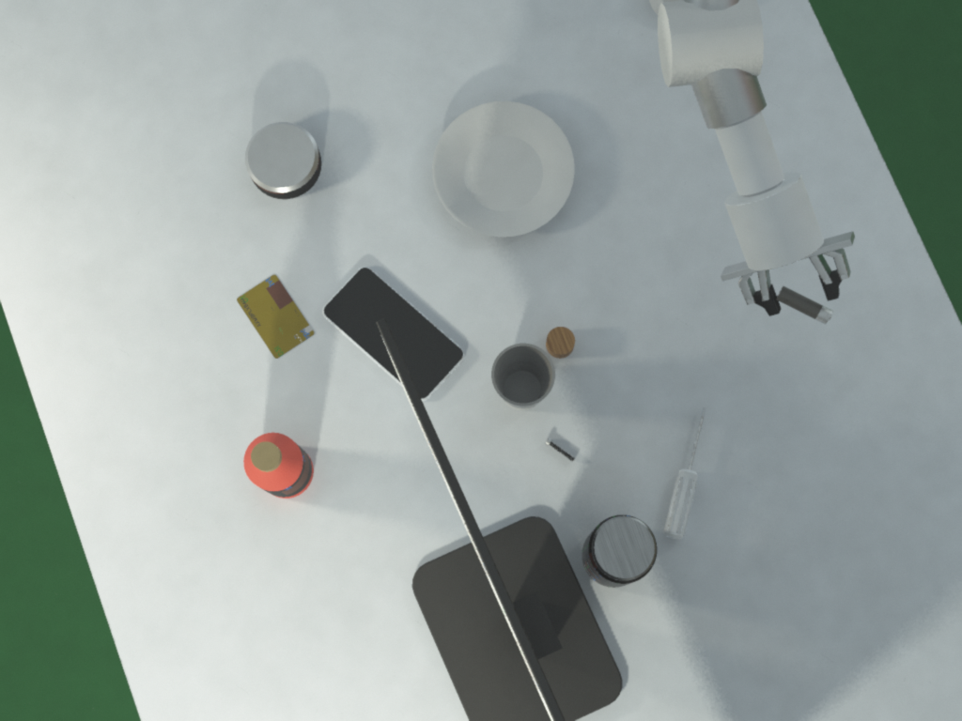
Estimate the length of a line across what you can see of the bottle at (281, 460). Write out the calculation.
Real span ≈ 5.8 cm
Edge pixels: (261, 488), (295, 443)
Apparent span = sqrt((295 - 261)^2 + (488 - 443)^2) = 56 px
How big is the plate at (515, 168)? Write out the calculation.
Real span ≈ 16.4 cm
Edge pixels: (432, 168), (574, 168)
Apparent span = 574 - 432 = 142 px
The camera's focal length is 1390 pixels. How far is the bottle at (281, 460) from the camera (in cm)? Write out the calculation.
Distance from the camera = focal length * real span / apparent span = 1390 * 5.8 / 56 = 144.0 cm
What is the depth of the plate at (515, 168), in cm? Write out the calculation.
Distance from the camera = focal length * real span / apparent span = 1390 * 16.4 / 142 = 160.5 cm
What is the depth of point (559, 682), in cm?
150.2
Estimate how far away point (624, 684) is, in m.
1.511
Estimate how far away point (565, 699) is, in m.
1.499
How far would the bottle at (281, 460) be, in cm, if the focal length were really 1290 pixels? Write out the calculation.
Distance from the camera = focal length * real span / apparent span = 1290 * 5.8 / 56 = 133.6 cm
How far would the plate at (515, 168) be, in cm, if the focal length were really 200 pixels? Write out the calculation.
Distance from the camera = focal length * real span / apparent span = 200 * 16.4 / 142 = 23.1 cm
